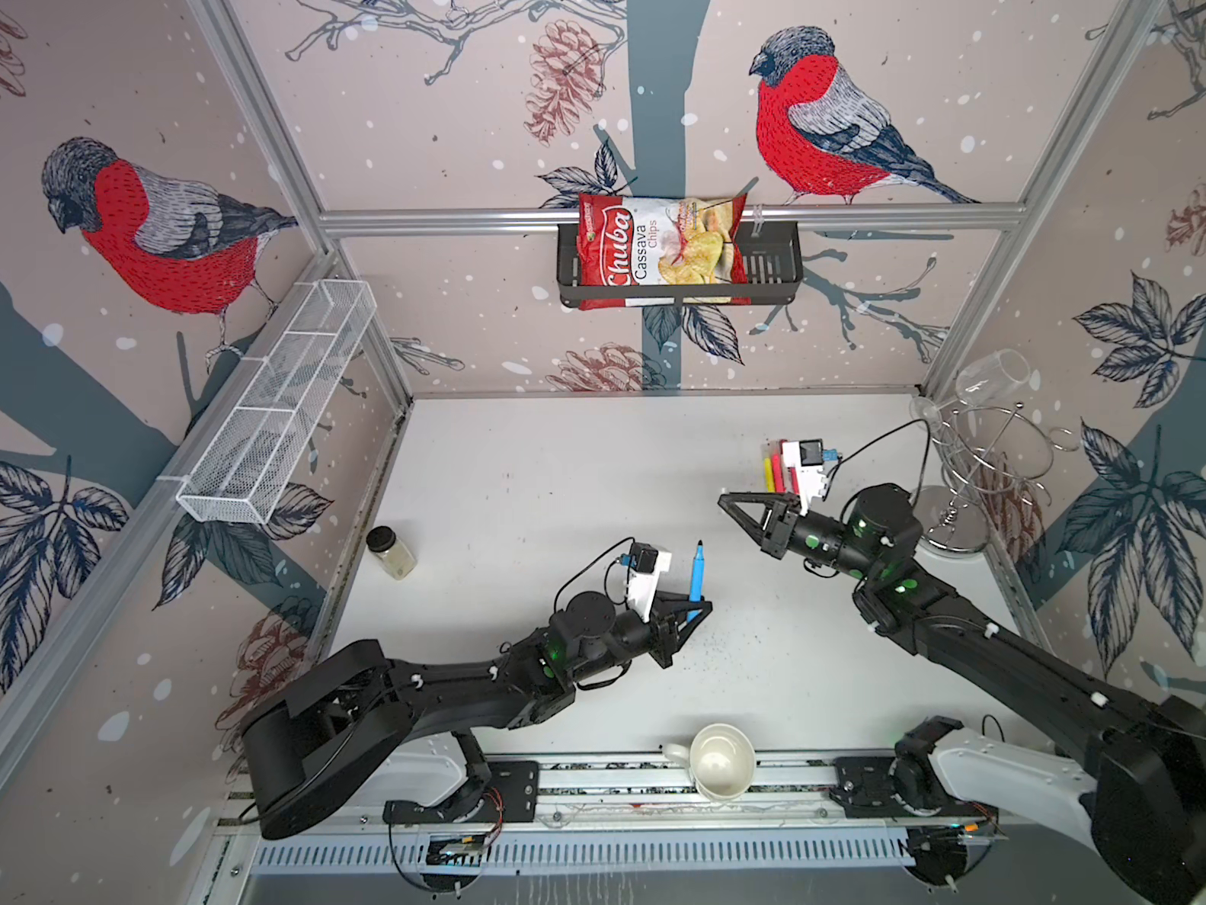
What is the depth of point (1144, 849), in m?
0.406
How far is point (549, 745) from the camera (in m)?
0.792
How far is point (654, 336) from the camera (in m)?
1.176
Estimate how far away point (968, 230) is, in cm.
98.2
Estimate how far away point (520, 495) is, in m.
1.068
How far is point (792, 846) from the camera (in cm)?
71.1
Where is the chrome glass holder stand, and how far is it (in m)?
(996, 457), 1.032 m
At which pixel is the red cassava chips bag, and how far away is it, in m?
(632, 251), 0.899 m
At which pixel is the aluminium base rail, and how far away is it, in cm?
(605, 814), 73.6 cm
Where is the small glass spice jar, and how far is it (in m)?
(385, 545), 0.881 m
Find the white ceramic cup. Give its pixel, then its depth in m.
(721, 755), 0.768 m
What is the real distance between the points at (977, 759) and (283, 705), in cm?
67.6
